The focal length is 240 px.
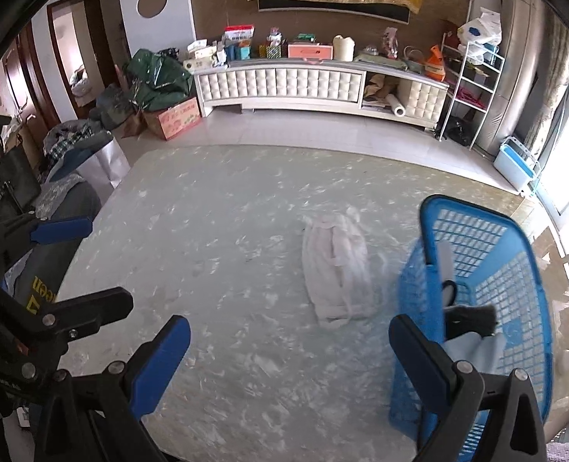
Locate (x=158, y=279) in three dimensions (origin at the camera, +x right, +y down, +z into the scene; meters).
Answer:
(-0.185, 0.068, 0.307)

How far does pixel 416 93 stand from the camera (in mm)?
1181

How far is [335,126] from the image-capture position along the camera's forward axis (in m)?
1.35

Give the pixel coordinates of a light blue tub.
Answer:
[516, 166]

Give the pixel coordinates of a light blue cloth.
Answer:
(471, 352)

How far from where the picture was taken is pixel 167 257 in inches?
12.97

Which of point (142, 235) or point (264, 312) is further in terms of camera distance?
point (142, 235)

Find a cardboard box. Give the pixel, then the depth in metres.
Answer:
(176,118), 1.314 metres

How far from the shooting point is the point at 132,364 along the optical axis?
61 mm

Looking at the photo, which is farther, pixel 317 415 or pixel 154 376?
pixel 317 415

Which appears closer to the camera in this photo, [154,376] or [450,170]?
[154,376]

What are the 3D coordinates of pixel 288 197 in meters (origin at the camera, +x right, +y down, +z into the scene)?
(0.007, -0.056, 0.393)

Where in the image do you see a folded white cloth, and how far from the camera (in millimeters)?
(335, 271), 305 millimeters

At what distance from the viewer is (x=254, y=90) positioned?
4.455 feet

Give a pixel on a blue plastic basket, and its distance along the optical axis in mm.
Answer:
[483, 255], 240 mm

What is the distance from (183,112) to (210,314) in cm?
150.0

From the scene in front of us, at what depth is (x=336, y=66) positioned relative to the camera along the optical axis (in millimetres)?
1152

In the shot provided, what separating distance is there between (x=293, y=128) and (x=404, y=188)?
1.08m

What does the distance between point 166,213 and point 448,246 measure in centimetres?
43.5

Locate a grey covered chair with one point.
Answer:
(60,217)

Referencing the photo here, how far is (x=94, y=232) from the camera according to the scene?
1.216ft

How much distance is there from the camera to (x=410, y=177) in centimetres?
42.7

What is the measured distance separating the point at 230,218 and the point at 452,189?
0.45 metres
